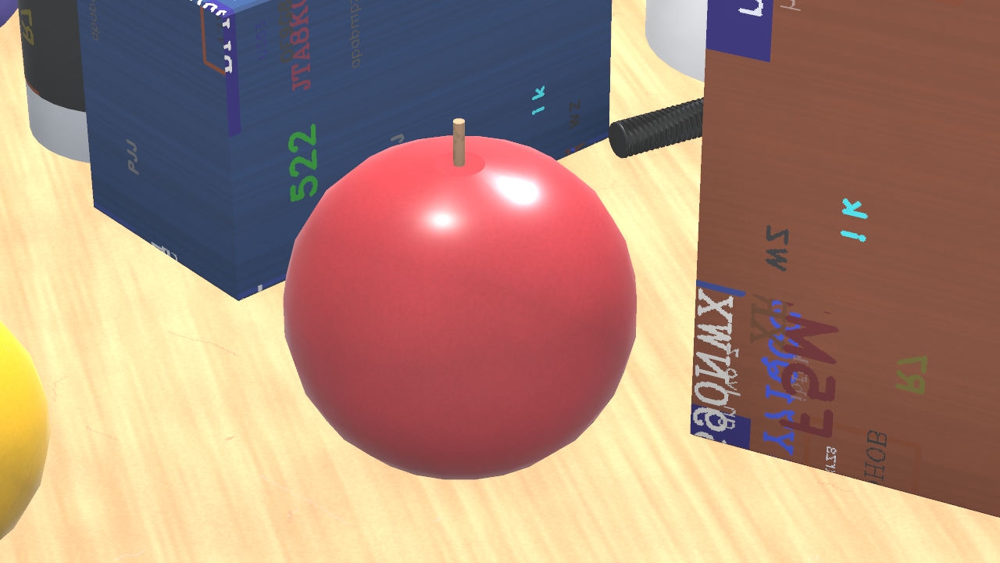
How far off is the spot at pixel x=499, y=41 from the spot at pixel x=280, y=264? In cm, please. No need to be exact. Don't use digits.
eight centimetres
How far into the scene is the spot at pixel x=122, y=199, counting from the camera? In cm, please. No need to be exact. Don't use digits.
seventy-three centimetres
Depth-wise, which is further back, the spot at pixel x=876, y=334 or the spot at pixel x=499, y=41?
the spot at pixel x=499, y=41
